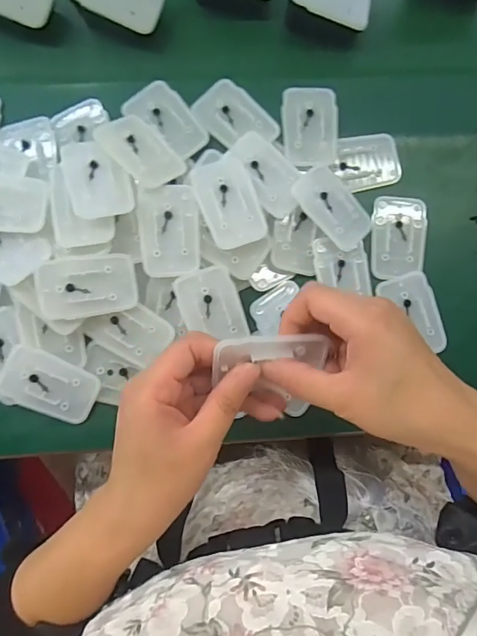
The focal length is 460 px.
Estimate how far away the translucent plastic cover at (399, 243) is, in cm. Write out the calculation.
Edges: (397, 196), (394, 278)
Real size ≈ 6.8 cm
Size in pixels = √((397 − 394)² + (278 − 196)²) = 82 px
Depth = focal length × real size ÷ size in pixels = 460 × 6.8 ÷ 82 = 38.1 cm
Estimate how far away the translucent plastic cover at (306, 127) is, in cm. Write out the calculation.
Edges: (309, 87), (309, 167)
Real size ≈ 6.6 cm
Size in pixels = 167 − 87 = 80 px
Depth = focal length × real size ÷ size in pixels = 460 × 6.6 ÷ 80 = 38.0 cm
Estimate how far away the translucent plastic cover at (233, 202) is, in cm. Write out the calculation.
Edges: (212, 161), (244, 245)
Real size ≈ 7.0 cm
Size in pixels = √((244 − 212)² + (245 − 161)²) = 90 px
Depth = focal length × real size ÷ size in pixels = 460 × 7.0 ÷ 90 = 35.8 cm
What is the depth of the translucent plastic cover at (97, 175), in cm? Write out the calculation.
Edges: (86, 141), (107, 217)
Real size ≈ 5.8 cm
Size in pixels = √((107 − 86)² + (217 − 141)²) = 79 px
Depth = focal length × real size ÷ size in pixels = 460 × 5.8 ÷ 79 = 33.8 cm
